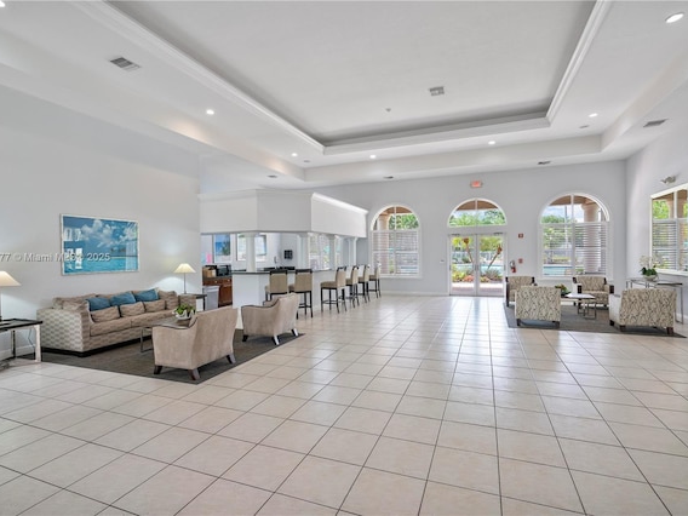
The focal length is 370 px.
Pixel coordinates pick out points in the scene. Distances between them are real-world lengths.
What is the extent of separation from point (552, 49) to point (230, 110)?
211 inches

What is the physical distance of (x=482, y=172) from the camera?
36.7 feet

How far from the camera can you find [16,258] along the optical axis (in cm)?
530

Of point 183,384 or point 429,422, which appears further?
point 183,384

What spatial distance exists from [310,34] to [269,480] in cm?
503

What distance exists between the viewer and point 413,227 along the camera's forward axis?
40.2ft

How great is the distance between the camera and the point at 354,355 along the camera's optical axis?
5102 mm

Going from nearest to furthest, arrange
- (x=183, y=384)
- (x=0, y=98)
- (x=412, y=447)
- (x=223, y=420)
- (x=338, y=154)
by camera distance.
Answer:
(x=412, y=447)
(x=223, y=420)
(x=183, y=384)
(x=0, y=98)
(x=338, y=154)

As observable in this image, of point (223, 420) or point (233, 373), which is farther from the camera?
point (233, 373)

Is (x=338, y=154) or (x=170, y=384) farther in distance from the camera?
(x=338, y=154)

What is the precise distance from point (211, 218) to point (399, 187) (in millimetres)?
6019

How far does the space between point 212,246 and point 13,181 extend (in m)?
8.34

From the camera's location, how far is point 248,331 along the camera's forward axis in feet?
19.7

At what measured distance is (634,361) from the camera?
15.3 ft

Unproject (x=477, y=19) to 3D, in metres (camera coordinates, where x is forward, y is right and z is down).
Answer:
(4.64, 1.67, -2.97)

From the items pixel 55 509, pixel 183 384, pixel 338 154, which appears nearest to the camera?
pixel 55 509

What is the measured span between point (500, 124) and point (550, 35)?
3.30 meters

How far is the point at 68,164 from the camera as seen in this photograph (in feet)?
19.6

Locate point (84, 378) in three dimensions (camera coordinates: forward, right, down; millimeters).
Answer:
(4387, -3076, 1427)

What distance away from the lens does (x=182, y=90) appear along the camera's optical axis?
595 cm

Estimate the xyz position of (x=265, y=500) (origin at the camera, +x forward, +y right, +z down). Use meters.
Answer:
(2.14, -0.45, 1.40)

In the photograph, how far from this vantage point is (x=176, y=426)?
3083 millimetres

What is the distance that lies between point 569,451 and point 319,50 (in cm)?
542
